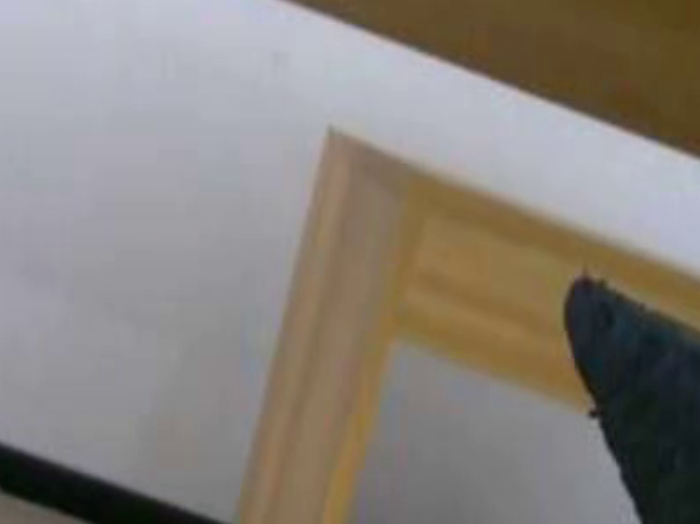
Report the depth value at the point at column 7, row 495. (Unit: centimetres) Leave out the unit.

103.9

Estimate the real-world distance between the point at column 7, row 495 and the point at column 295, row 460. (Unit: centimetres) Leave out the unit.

50.3

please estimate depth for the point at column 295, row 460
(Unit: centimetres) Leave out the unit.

74.6

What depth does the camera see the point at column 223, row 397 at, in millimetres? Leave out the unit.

1094

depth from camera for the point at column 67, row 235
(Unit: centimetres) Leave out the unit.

103.3

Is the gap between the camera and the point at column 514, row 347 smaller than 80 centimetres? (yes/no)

yes

